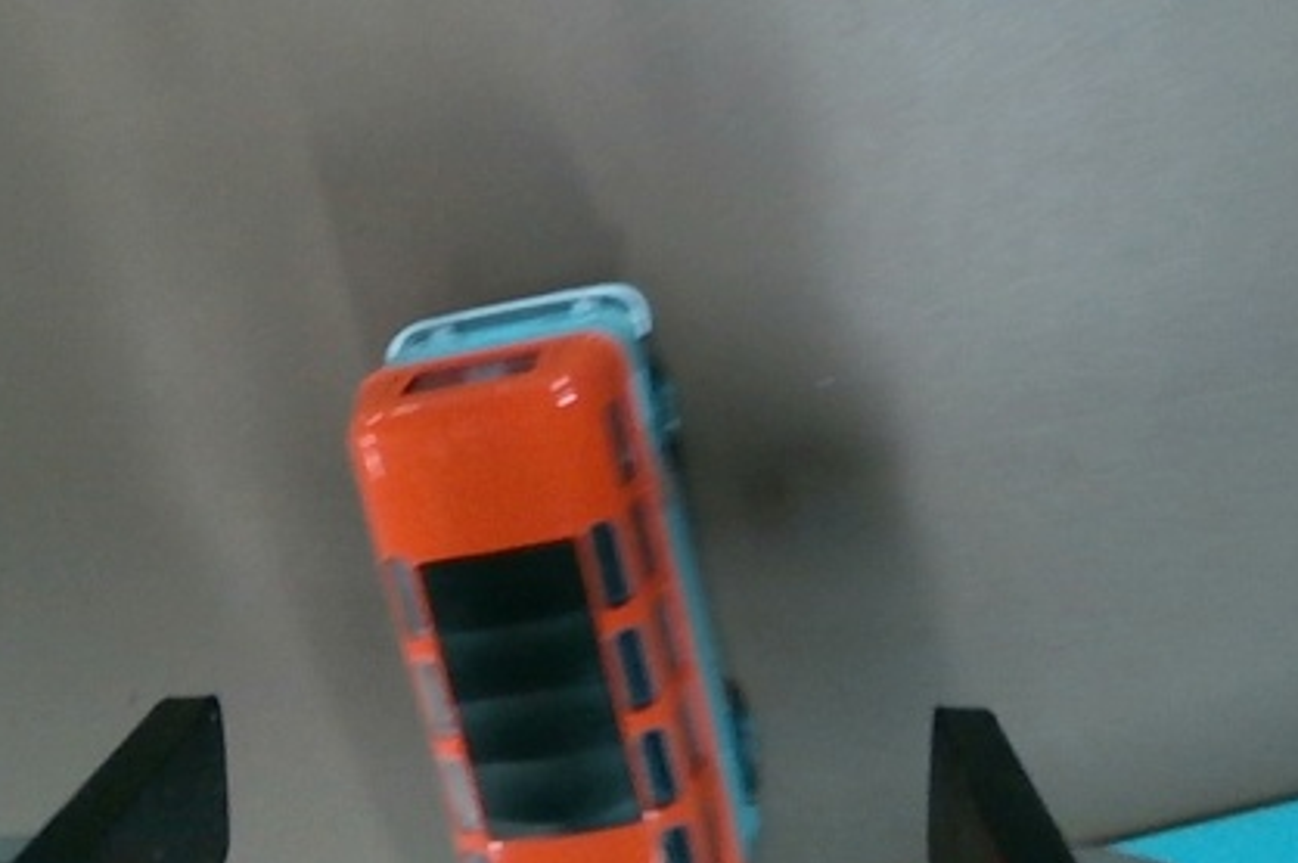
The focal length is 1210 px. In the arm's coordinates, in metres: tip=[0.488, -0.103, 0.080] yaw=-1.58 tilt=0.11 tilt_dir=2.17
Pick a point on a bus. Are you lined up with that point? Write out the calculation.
Bus: at (563, 662)
Spot straight below the gripper: (615, 643)
Gap right in the picture ≈ -0.008 m
Gap up in the picture ≈ -0.003 m
Picture right, in the arm's axes = (cos(yaw), sin(yaw)) = (cos(-1.58), sin(-1.58)) = (-0.009, -1.000)
Picture up, in the arm's axes = (-sin(yaw), cos(yaw)) = (1.000, -0.009)
Move = gap right * picture right + gap up * picture up = -0.008 * (-0.009, -1.000) + (-0.003) * (1.000, -0.009) = (-0.003, 0.008) m
Target = tip + move = (0.488, -0.103) + (-0.003, 0.008) = (0.485, -0.095) m
Distance to move = sqrt((-0.003)^2 + 0.008^2) = 0.009 m
Lined up (within 0.02 m)? 0.009 < 0.02, so yes
